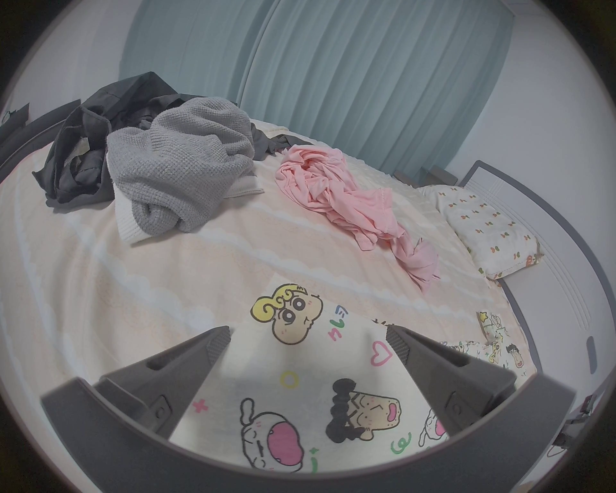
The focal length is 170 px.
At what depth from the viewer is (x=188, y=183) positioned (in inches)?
4.63

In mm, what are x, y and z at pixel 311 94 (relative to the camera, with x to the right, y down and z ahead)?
(30, -1028, 880)

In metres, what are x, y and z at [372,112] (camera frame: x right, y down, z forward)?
(0.452, -0.934, 0.921)

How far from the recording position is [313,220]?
225 millimetres

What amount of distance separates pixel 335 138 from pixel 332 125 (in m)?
0.102

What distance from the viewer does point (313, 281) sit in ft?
0.494

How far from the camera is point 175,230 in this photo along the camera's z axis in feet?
0.435

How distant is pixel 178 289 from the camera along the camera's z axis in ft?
0.324

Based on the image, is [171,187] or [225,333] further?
[171,187]

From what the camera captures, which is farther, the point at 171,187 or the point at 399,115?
the point at 399,115

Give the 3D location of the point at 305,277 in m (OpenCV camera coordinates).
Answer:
(-0.002, 0.029, 0.151)

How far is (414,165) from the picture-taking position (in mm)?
1169

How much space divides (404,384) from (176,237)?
0.236 metres

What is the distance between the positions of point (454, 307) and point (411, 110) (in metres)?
1.359

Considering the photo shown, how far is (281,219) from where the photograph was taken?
0.203 metres

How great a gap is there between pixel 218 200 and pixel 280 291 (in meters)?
0.120

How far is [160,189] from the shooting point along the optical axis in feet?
0.348

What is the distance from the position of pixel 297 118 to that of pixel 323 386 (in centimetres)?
135.7

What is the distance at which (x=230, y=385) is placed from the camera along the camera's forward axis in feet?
0.226

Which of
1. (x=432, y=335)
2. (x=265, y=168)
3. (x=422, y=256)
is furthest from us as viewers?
(x=265, y=168)

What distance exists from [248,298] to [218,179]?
113mm

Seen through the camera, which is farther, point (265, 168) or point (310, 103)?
point (310, 103)

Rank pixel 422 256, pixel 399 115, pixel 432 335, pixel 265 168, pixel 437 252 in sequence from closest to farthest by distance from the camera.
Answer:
1. pixel 432 335
2. pixel 422 256
3. pixel 265 168
4. pixel 437 252
5. pixel 399 115
